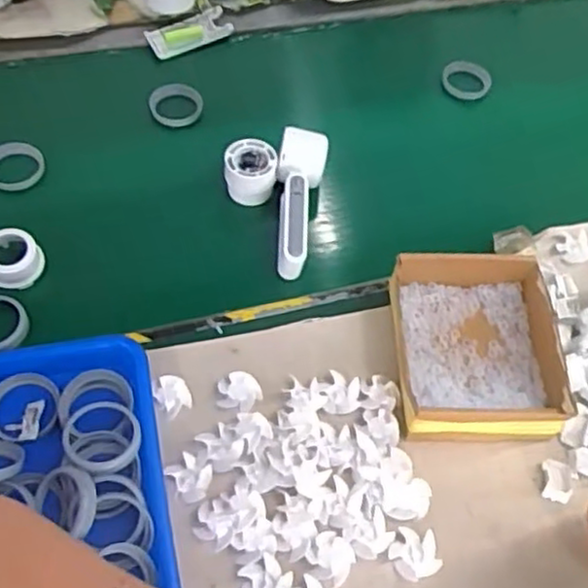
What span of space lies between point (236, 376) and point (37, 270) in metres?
0.232

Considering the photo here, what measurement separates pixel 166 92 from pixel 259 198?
21.9 centimetres

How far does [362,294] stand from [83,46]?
0.521 metres

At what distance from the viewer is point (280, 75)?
903 mm

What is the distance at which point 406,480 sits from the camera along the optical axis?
0.578 meters

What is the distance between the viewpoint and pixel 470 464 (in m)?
0.606

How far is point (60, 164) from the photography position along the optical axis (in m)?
0.792

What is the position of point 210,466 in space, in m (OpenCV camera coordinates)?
(-0.070, 0.144, 0.586)

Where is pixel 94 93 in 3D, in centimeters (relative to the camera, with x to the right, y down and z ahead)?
(-24.6, -24.7, 86.9)

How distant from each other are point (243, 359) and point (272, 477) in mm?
124

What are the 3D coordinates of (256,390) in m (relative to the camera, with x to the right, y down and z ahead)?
(-0.034, 0.086, 0.624)

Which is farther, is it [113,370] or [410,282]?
[410,282]

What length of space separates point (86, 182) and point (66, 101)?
14.4 centimetres

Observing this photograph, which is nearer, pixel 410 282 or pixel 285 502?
pixel 285 502

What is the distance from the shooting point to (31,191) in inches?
30.52

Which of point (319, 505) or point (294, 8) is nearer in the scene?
point (319, 505)

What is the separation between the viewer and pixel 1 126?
0.824m

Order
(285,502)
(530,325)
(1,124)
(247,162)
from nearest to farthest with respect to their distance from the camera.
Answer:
(285,502), (530,325), (247,162), (1,124)

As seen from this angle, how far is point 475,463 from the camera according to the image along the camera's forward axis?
607mm

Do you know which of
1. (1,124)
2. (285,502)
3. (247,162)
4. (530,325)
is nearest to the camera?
(285,502)

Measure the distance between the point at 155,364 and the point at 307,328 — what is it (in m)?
0.147

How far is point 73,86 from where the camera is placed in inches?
34.43

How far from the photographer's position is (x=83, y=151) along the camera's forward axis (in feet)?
2.629
